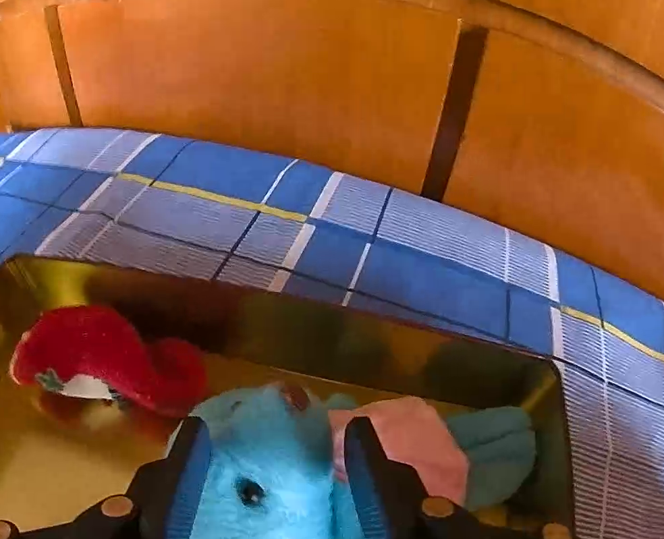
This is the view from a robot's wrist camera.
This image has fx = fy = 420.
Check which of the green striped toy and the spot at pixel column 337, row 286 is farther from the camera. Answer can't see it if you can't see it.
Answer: can't see it
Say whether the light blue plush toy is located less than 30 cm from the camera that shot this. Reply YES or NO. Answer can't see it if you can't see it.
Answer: YES.
